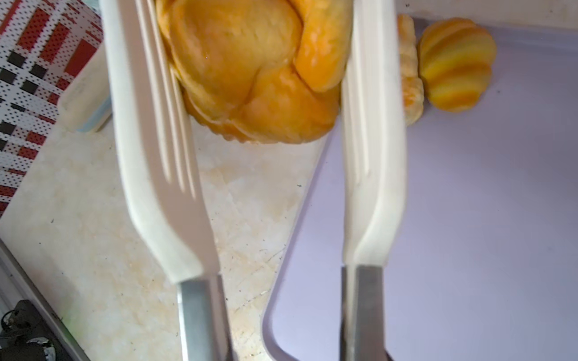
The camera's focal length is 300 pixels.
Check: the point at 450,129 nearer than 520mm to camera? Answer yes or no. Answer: Yes
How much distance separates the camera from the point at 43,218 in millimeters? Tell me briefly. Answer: Roughly 491mm.
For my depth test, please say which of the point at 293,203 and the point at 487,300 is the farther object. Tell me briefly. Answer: That would be the point at 293,203.
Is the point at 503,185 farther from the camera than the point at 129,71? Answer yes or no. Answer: Yes
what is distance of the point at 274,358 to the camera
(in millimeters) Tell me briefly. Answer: Its depth is about 306mm.
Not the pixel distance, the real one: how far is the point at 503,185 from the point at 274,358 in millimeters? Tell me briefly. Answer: That's roughly 273mm.
